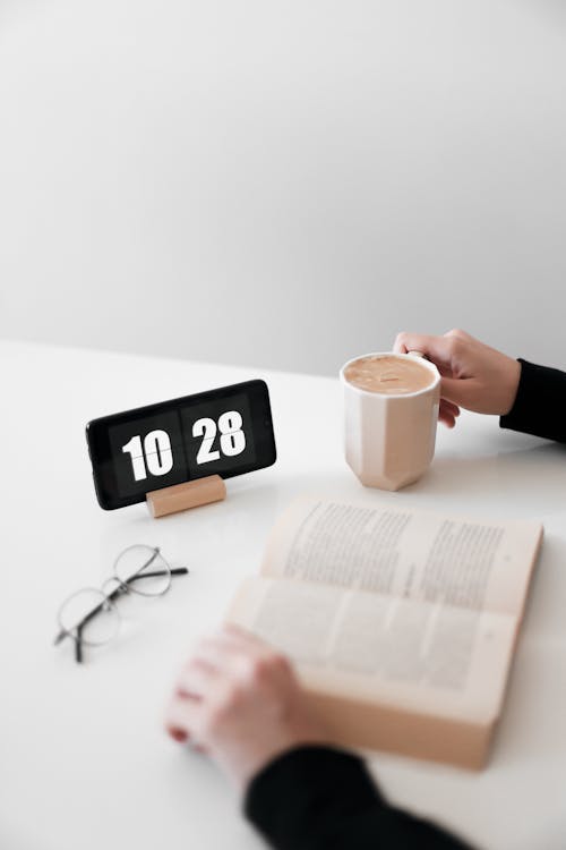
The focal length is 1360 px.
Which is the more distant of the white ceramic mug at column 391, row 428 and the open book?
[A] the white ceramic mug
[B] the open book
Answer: A
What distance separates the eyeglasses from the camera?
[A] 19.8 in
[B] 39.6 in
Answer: B
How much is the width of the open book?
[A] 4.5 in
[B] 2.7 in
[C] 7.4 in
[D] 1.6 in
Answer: C
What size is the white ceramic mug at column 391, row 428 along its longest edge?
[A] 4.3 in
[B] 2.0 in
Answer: A
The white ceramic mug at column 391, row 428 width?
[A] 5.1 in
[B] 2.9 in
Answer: B
